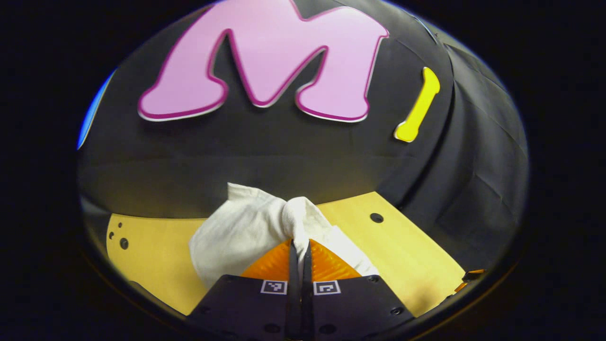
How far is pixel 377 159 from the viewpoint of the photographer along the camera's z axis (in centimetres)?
39.5

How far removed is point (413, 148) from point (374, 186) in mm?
234

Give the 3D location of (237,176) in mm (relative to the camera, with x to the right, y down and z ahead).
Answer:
(-107, 5, 233)

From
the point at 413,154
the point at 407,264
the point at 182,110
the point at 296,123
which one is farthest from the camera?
the point at 413,154

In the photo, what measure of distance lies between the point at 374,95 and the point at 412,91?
0.159m

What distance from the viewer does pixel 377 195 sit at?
598 mm

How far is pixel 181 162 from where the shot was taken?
166mm

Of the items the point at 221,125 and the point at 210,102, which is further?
the point at 221,125

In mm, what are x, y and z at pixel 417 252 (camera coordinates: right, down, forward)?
(362, 280, 311)

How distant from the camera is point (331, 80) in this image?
0.565ft

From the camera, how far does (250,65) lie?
0.118 metres

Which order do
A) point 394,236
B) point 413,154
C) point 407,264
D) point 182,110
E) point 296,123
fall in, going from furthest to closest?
point 413,154 → point 394,236 → point 407,264 → point 296,123 → point 182,110

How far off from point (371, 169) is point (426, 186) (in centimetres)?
48.8

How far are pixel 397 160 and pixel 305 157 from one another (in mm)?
391

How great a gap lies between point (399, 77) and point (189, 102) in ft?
1.215

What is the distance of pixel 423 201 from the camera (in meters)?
0.621

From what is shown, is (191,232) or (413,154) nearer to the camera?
(191,232)

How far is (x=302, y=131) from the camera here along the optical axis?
0.224 metres

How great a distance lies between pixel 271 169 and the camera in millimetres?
253

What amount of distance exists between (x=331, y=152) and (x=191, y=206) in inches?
12.51

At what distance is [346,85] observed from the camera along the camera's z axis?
0.185 metres

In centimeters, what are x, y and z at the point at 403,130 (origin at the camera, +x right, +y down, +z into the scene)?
(28.6, -14.1, 34.7)
